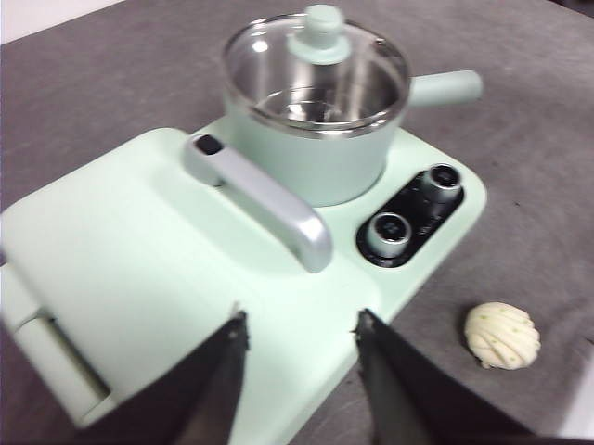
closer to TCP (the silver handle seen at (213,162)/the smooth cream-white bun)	silver handle
